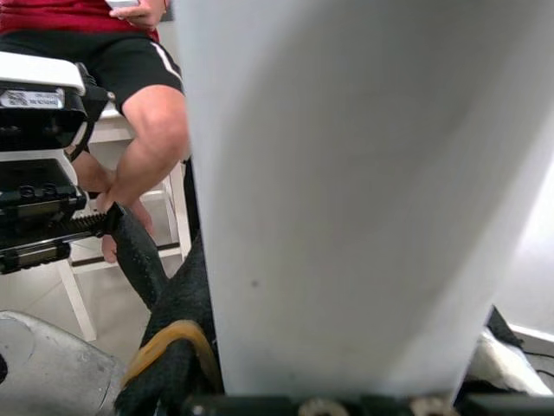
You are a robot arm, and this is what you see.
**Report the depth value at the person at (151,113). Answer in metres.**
0.761

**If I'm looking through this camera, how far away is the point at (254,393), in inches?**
2.9

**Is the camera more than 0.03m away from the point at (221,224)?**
Yes.

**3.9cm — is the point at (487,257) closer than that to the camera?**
No.

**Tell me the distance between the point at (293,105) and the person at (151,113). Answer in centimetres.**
78.8

